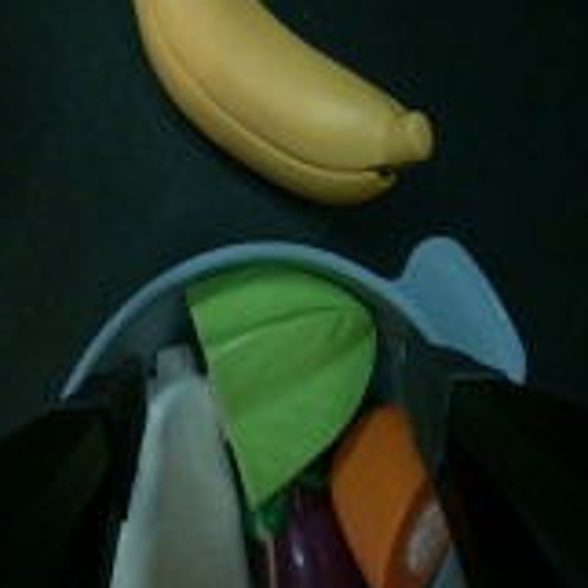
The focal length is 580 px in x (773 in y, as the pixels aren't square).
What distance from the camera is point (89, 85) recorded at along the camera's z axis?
0.693ft

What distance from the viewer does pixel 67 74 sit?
211 millimetres

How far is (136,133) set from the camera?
213 mm

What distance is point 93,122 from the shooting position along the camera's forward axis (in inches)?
8.30

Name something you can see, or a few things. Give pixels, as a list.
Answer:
- yellow banana (272, 74)
- blue bowl (472, 308)

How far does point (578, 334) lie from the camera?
0.242m

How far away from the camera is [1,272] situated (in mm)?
204
